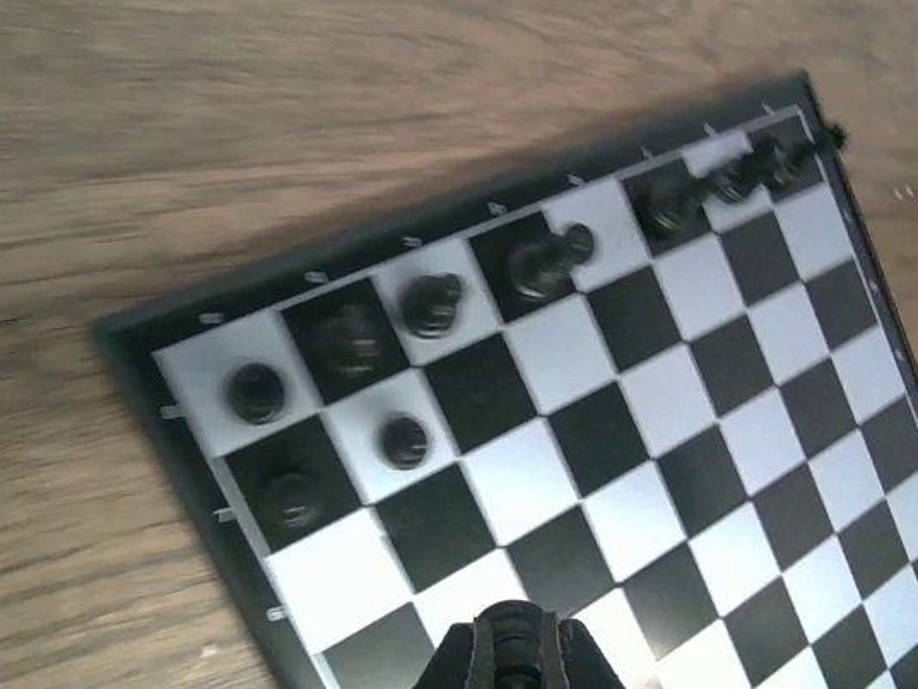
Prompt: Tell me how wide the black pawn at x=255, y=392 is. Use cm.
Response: Probably around 1.6 centimetres.

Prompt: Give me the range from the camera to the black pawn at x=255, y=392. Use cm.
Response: 18.5 centimetres, roughly.

